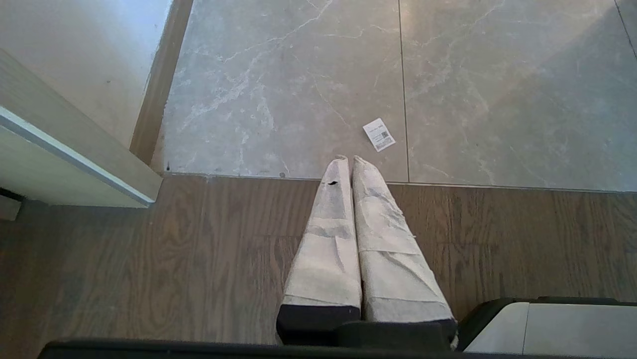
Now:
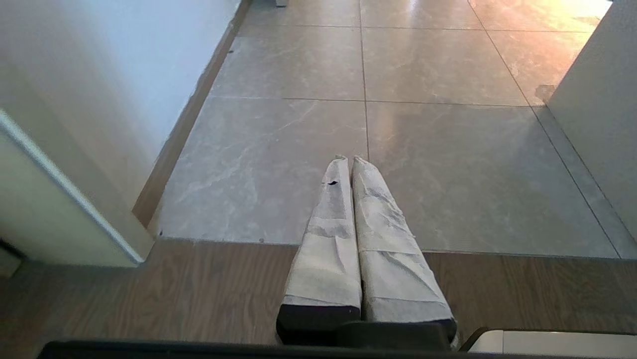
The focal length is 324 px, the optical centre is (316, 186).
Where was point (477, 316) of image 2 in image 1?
[519, 258]
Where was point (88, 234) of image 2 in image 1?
[85, 180]
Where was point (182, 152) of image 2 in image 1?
[177, 64]
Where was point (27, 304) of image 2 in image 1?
[40, 247]
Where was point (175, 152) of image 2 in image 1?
[169, 66]
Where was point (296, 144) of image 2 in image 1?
[315, 52]
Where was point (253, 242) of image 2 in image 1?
[272, 177]
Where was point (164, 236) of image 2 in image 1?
[172, 171]
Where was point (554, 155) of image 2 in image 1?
[633, 63]
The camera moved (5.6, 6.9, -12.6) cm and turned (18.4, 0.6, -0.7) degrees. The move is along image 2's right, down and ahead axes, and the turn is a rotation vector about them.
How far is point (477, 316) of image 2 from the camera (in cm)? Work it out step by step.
Match in image 1: (519, 258)
Lens distortion: small
Corrected for the turn = (519, 258) rotated by (-18.4, -0.6, 0.7) degrees = (540, 382)
Shift in y = 382 - 316 = 66 px
Pixels from centre = 382 - 186 = 196 px
Depth = (focal length × move down - pixels from centre × move ahead) / shift = (324 × 6.9 - 196 × (-12.6)) / 66 = (2235.6 - (-2469.6)) / 66 = 4705.2 / 66 = 71.3 cm
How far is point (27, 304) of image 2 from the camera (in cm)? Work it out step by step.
Match in image 1: (40, 247)
Lens distortion: small
Corrected for the turn = (40, 247) rotated by (-18.4, -0.6, 0.7) degrees = (-2, 363)
Shift in y = 363 - 304 = 59 px
Pixels from centre = 363 - 186 = 177 px
Depth = (focal length × move down - pixels from centre × move ahead) / shift = (324 × 6.9 - 177 × (-12.6)) / 59 = (2235.6 - (-2230.2)) / 59 = 4465.8 / 59 = 75.7 cm
